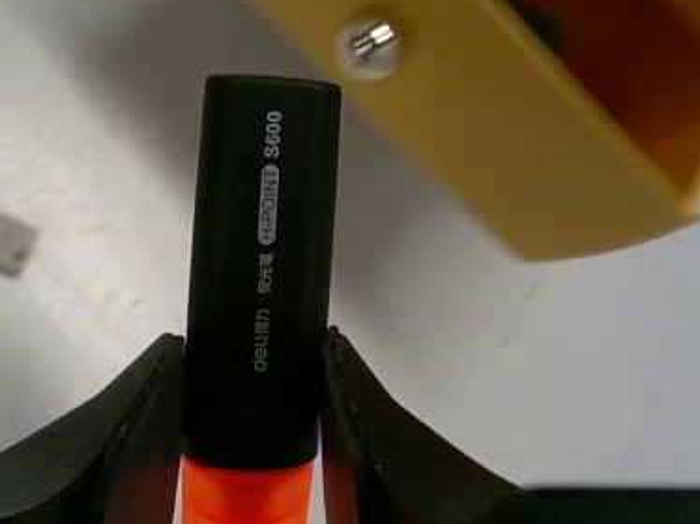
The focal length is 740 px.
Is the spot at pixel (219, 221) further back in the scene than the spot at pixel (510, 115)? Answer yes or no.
no
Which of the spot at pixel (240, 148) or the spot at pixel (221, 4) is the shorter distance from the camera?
the spot at pixel (240, 148)
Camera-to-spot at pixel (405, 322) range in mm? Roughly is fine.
385 mm
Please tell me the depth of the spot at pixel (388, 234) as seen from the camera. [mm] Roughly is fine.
389 mm
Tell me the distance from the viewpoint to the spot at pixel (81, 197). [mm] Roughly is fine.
319 mm
